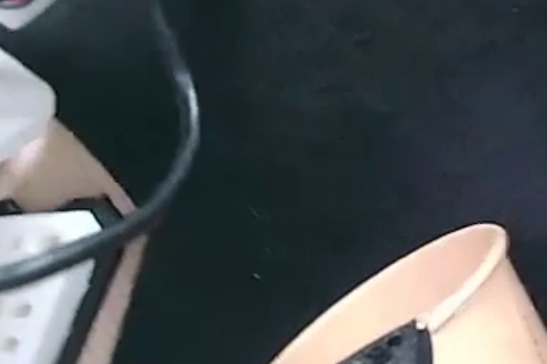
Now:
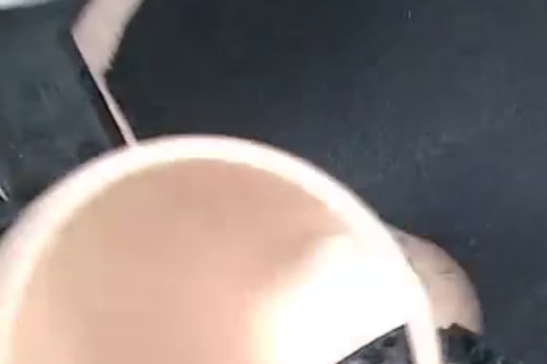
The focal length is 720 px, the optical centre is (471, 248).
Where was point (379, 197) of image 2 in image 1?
out of view
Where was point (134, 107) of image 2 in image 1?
out of view
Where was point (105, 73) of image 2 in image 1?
out of view
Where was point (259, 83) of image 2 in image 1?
out of view
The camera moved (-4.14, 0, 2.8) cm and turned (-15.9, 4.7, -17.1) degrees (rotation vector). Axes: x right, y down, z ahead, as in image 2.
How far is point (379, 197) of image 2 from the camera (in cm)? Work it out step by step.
Same point in image 1: out of view, so can't triangulate
Estimated depth ≈ 19.9 cm
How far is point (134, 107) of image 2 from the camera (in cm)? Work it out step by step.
Same point in image 1: out of view, so can't triangulate
Estimated depth ≈ 18.9 cm
